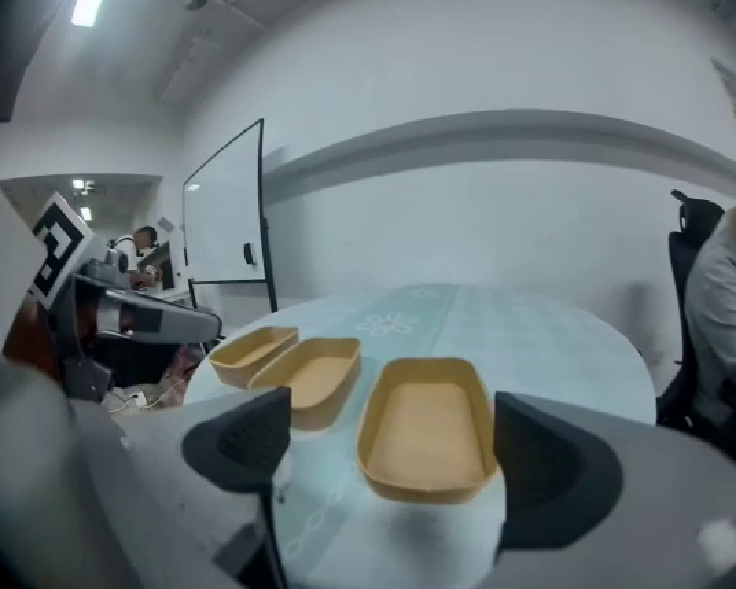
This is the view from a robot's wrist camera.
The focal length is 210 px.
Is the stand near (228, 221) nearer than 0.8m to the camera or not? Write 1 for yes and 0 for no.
0
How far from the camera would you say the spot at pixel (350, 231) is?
1.137m.
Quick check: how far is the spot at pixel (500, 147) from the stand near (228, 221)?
1.537m.
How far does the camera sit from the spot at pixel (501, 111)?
0.562m.
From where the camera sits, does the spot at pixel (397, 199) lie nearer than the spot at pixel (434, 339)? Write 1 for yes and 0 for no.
0
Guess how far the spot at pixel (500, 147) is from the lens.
0.705m.
